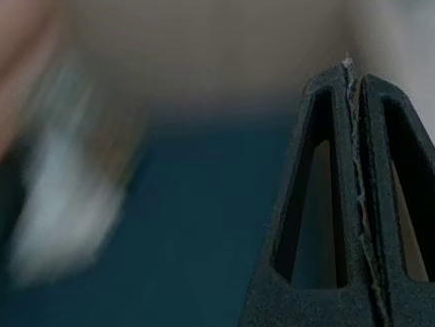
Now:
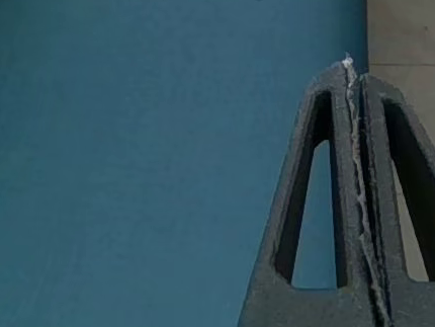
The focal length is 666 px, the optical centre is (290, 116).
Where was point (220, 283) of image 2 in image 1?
out of view
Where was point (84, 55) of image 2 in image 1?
out of view
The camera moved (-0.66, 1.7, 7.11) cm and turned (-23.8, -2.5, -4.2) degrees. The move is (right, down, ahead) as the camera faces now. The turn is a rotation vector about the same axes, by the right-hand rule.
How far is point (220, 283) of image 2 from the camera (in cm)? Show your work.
Same point in image 1: out of view, so can't triangulate
Depth by eye ≈ 59.5 cm
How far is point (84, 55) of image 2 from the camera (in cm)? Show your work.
Same point in image 1: out of view, so can't triangulate
Depth by eye ≈ 80.6 cm
